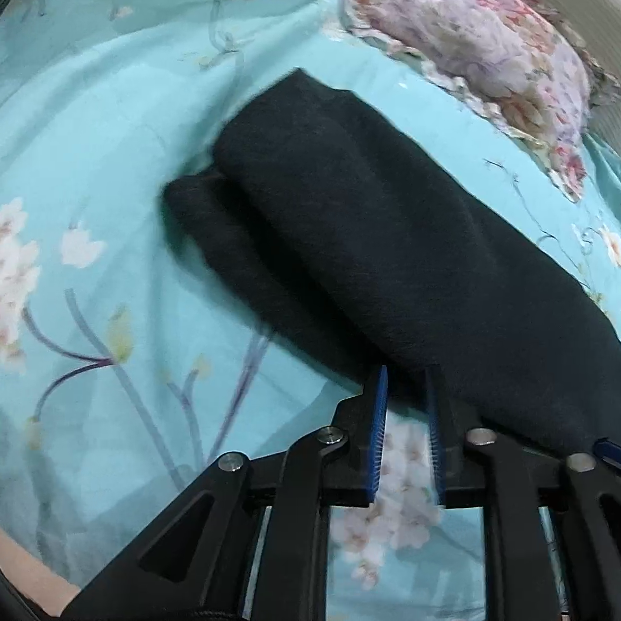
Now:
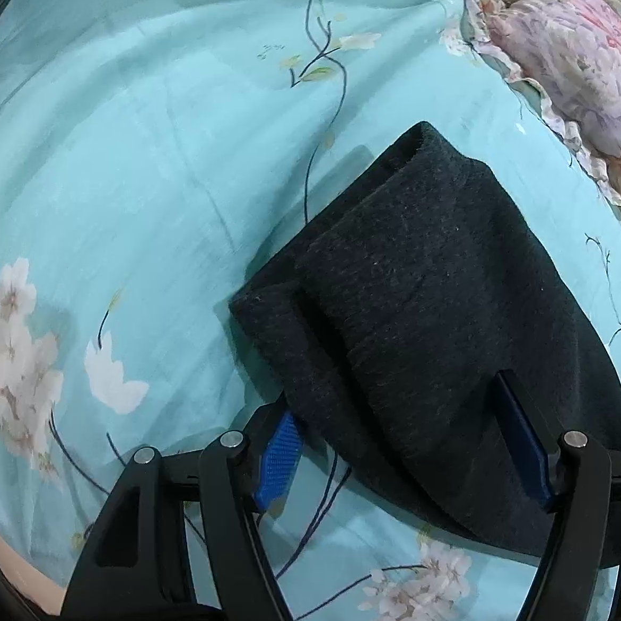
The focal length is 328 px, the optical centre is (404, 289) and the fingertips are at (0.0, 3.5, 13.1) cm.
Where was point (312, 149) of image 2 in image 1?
[221, 101]
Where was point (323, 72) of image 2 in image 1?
[223, 58]
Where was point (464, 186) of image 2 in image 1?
[329, 100]
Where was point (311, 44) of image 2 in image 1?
[214, 48]
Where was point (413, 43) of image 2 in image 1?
[295, 34]
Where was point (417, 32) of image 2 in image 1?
[296, 25]
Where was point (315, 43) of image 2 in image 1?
[217, 47]
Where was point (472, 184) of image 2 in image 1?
[337, 99]
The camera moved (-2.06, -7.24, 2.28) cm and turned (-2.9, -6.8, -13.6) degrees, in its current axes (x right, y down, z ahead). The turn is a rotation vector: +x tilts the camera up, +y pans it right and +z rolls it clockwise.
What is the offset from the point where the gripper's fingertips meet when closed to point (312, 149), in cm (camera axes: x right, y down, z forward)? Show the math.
In image 1: (221, 101)
Lens distortion: too large to triangulate
Depth by eye ≈ 11.8 cm
Right of the camera ≈ -3.7 cm
Down from the camera ≈ -5.5 cm
Offset = (right, down, depth) - fingertips = (-3.7, -5.5, 11.8) - (0.0, 3.5, 13.1) = (-3.7, -9.0, -1.3) cm
Is that point where the fingertips would close? no
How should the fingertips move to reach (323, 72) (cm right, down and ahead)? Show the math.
In image 1: (223, 58)
Lens distortion: too large to triangulate
Depth by eye ≈ 11.8 cm
Right of the camera ≈ -3.6 cm
Down from the camera ≈ -9.5 cm
Offset = (right, down, depth) - fingertips = (-3.6, -9.5, 11.8) - (0.0, 3.5, 13.1) = (-3.6, -13.0, -1.3) cm
Is that point where the fingertips would close? no
